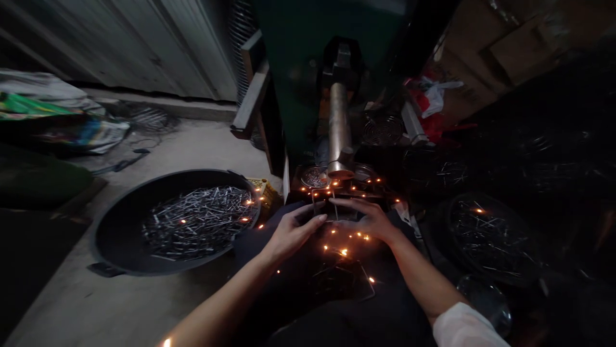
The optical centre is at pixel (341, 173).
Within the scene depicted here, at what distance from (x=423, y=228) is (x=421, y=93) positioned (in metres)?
0.706

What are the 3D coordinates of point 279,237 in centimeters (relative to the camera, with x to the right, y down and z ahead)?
(-10.2, 14.2, 25.0)

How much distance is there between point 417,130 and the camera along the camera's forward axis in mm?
339

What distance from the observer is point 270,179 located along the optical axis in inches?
41.53

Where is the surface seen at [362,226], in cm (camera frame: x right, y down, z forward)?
(4.2, 13.8, 29.7)

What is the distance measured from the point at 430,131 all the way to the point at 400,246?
74.7 cm

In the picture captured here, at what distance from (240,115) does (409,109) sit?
38.2cm

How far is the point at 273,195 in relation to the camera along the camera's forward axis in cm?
93.5

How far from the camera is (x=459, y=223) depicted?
0.561m

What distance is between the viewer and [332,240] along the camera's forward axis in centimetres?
41.9

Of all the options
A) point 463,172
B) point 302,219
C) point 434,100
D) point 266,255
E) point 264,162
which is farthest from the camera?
point 264,162

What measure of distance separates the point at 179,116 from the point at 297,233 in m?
1.546

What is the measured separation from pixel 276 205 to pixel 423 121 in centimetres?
103.4

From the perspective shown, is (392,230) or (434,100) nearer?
(392,230)

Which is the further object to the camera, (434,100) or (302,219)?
(434,100)

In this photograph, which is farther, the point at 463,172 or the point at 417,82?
the point at 463,172

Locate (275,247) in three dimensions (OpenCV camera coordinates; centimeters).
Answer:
(-10.6, 15.7, 24.2)

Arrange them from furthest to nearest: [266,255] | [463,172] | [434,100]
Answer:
[463,172] > [434,100] > [266,255]

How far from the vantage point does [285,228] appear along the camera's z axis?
258mm

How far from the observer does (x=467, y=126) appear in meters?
0.741

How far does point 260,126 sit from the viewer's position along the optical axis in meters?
0.586

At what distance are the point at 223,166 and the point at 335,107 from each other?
3.428ft

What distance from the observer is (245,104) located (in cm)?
31.5
